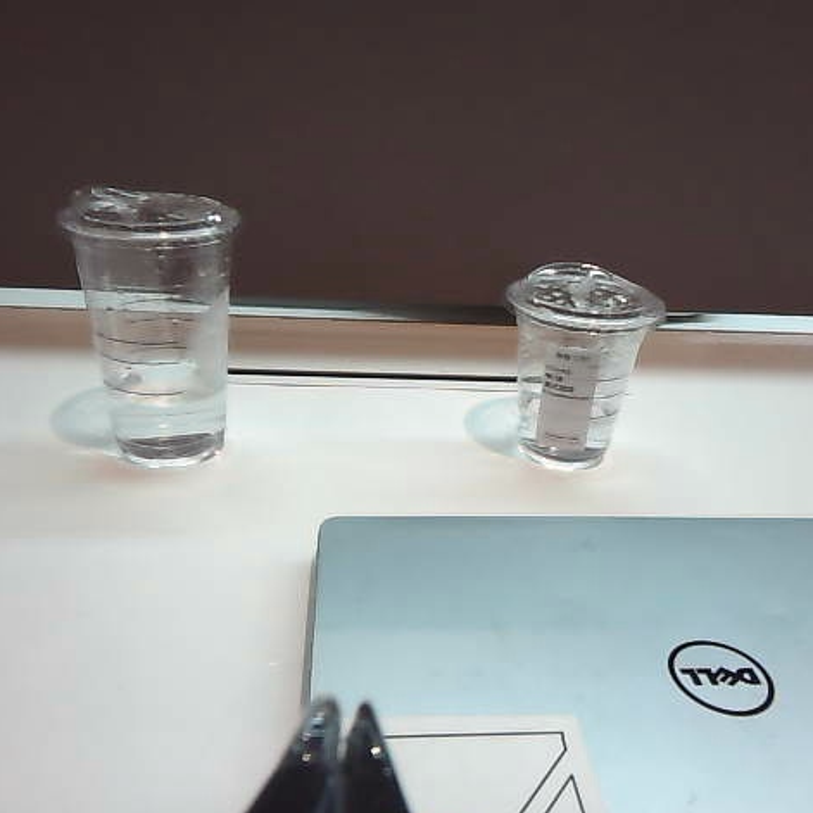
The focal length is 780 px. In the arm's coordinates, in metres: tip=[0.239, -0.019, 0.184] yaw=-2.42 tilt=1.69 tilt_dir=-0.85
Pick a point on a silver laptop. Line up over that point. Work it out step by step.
Silver laptop: at (755, 672)
Where the gripper would land: below the image
Offset right in the image ≈ 0.148 m
Offset up in the image ≈ 0.183 m
Image right, in the arm's axes = (cos(yaw), sin(yaw)) = (cos(-2.42), sin(-2.42)) = (-0.751, -0.661)
Image up, in the arm's axes = (-sin(yaw), cos(yaw)) = (0.661, -0.751)
Move = offset right × image right + offset up × image up = 0.148 × (-0.751, -0.661) + 0.183 × (0.661, -0.751) = (0.010, -0.235) m
Goal = tip + move = (0.239, -0.019) + (0.010, -0.235) = (0.249, -0.254) m
Distance to move = √(0.010² + (-0.235)²) = 0.235 m
Lined up already (within 0.02 m)? 0.235 ≥ 0.02, so no
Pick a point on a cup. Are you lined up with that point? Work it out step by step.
Cup: at (152, 251)
Where the gripper would land: below the image
Offset right in the image ≈ -0.131 m
Offset up in the image ≈ 0.332 m
Image right, in the arm's axes = (cos(yaw), sin(yaw)) = (cos(-2.42), sin(-2.42)) = (-0.751, -0.661)
Image up, in the arm's axes = (-sin(yaw), cos(yaw)) = (0.661, -0.751)
Move = offset right × image right + offset up × image up = -0.131 × (-0.751, -0.661) + 0.332 × (0.661, -0.751) = (0.318, -0.163) m
Goal = tip + move = (0.239, -0.019) + (0.318, -0.163) = (0.557, -0.182) m
Distance to move = √(0.318² + (-0.163)²) = 0.357 m
Lined up (within 0.02 m)? 0.357 ≥ 0.02, so no
